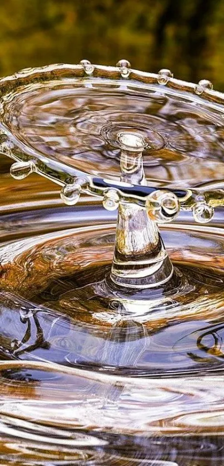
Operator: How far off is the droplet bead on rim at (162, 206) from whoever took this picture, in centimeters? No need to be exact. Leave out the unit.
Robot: 14
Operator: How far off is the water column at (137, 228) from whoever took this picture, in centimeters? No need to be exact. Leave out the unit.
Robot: 16
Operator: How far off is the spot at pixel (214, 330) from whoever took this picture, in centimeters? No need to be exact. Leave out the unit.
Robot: 15
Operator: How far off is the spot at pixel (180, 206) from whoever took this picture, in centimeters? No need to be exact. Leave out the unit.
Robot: 14
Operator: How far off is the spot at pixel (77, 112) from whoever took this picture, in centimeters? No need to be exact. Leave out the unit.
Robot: 17
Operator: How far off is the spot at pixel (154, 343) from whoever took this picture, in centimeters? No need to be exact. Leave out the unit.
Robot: 15
